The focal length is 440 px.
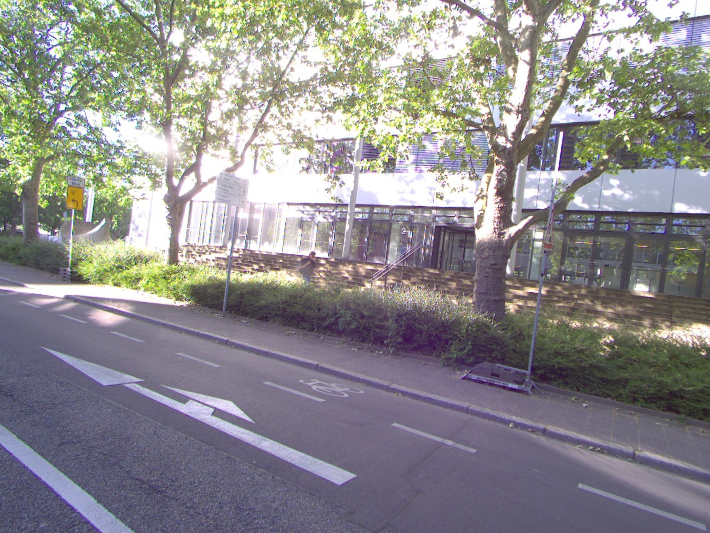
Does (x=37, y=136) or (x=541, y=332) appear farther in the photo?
(x=37, y=136)

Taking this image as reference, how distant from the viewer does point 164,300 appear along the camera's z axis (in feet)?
42.4

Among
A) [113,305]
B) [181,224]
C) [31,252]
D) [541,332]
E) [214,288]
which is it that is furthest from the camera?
[31,252]

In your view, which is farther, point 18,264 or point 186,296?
point 18,264

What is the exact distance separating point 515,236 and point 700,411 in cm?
393

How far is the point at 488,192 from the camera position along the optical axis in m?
9.05

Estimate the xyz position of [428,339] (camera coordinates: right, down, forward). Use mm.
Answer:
(1453, 1375, 8572)

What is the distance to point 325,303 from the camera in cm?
982

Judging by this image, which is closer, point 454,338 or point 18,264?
point 454,338

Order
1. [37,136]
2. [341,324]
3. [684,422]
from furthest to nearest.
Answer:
[37,136], [341,324], [684,422]

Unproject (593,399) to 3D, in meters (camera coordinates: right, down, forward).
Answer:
(3.82, 2.05, 6.95)

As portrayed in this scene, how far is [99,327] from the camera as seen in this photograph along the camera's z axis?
844cm

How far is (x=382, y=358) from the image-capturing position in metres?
8.51

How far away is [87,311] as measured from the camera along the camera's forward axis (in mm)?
10439

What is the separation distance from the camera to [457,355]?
8.08m

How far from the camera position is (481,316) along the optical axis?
842cm

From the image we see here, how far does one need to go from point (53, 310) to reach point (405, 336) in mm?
7828

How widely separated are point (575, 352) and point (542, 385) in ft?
2.58

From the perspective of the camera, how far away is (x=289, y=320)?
34.6 feet

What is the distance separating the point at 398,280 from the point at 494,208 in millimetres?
8976

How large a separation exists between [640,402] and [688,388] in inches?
26.8

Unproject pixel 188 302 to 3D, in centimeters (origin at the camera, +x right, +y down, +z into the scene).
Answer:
(-476, 100, 1255)

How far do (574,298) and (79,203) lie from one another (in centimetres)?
1716
